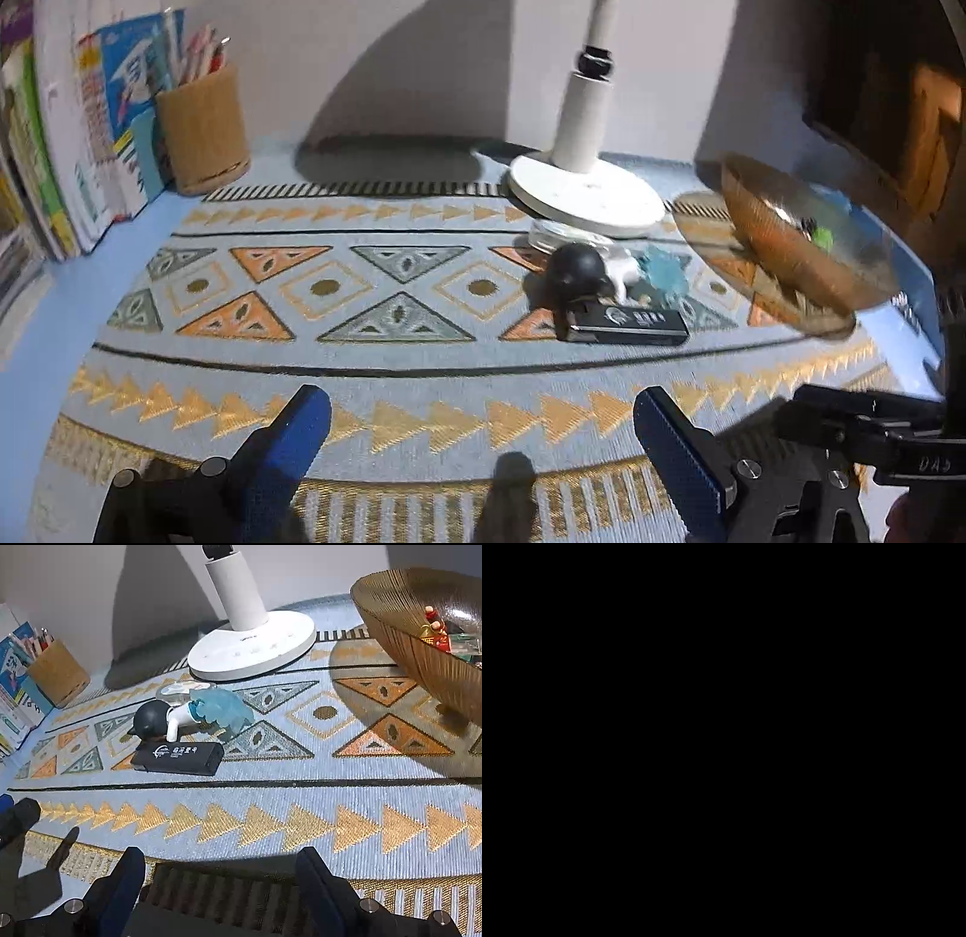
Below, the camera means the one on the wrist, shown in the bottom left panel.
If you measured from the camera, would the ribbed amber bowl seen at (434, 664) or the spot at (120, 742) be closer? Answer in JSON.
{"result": "ribbed amber bowl seen at (434, 664)"}

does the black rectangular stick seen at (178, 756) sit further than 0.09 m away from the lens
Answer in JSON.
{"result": true}

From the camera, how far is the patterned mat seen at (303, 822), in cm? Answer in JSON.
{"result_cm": 14.2}

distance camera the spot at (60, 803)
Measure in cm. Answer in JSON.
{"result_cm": 23.3}

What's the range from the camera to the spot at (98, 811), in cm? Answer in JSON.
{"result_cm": 20.3}

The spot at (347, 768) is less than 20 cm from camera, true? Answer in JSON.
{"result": true}

